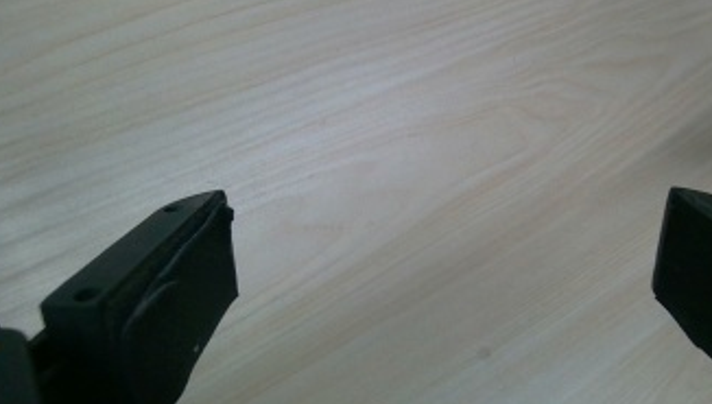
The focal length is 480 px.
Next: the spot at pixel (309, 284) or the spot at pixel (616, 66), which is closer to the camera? the spot at pixel (309, 284)
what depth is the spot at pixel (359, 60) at about 0.243 m
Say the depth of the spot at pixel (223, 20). about 0.234 m
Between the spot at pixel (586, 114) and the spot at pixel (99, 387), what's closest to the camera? the spot at pixel (99, 387)
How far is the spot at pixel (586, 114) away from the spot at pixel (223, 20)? about 0.205 m
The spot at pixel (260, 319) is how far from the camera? about 0.218 m
